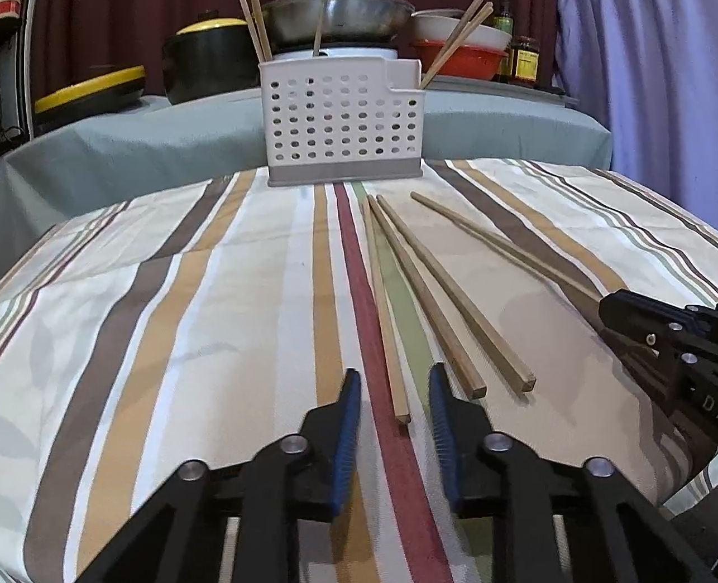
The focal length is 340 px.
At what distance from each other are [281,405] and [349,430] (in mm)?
51

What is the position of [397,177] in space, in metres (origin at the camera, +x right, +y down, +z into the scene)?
(0.043, -0.133, 0.383)

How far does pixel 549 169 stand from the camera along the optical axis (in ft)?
1.46

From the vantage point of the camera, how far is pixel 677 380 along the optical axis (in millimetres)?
79

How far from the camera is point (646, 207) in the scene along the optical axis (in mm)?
339

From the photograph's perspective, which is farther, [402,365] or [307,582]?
[402,365]

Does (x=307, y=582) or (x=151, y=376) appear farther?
(x=151, y=376)

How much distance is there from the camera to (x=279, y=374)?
0.484 feet

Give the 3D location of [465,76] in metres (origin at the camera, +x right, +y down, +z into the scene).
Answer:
(0.208, -0.447, 0.580)

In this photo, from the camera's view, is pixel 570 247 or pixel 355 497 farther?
pixel 570 247

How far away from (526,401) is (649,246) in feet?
0.84

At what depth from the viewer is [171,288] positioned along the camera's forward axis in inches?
8.17

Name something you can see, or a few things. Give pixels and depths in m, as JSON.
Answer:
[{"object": "striped tablecloth", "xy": [166, 309], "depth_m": 0.188}, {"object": "white perforated utensil holder", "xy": [341, 128], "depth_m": 0.349}]

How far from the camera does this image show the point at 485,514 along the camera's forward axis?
0.06 meters

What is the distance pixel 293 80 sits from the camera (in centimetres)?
31.1

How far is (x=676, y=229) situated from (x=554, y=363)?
0.35 meters

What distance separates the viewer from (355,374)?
121 millimetres

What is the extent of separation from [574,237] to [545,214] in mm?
51
